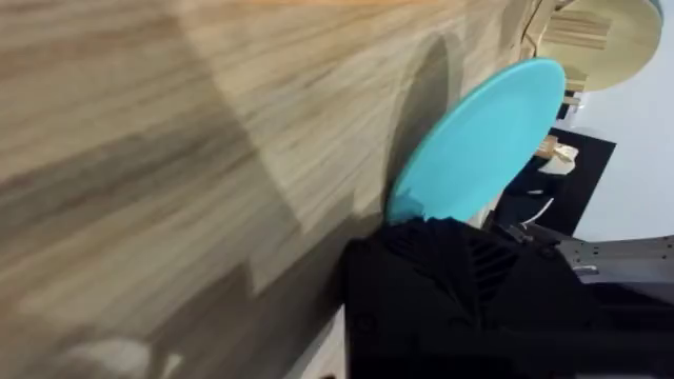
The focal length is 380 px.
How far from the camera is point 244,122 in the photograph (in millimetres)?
79

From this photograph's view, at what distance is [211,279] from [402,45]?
0.337 ft

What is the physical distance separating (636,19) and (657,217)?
92.36 inches

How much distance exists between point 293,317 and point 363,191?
5.6cm

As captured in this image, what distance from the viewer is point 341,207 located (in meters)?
0.138

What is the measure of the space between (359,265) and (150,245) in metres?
0.091

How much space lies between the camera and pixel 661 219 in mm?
2153

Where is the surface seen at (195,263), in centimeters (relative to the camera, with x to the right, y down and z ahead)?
(-2.9, 1.5, 8.0)

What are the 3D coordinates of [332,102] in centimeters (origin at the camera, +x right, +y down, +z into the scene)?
(-0.1, -2.5, 10.7)

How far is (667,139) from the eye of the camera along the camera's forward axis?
6.656ft

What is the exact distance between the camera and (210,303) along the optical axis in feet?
0.291

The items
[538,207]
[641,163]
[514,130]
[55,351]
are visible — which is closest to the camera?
[55,351]

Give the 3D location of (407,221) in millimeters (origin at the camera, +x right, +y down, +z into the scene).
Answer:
(34, 13, 180)

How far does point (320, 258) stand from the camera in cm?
13.1

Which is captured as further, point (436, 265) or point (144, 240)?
point (436, 265)

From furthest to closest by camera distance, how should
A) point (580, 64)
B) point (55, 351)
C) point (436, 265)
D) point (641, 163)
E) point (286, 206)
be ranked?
point (641, 163) > point (580, 64) > point (436, 265) > point (286, 206) > point (55, 351)

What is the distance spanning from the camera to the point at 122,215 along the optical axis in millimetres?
61

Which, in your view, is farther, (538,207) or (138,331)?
(538,207)

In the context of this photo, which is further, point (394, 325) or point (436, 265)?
point (436, 265)

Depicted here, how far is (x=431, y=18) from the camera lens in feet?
0.504

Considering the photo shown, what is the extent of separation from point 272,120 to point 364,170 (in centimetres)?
6.4

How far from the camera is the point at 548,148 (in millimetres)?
956
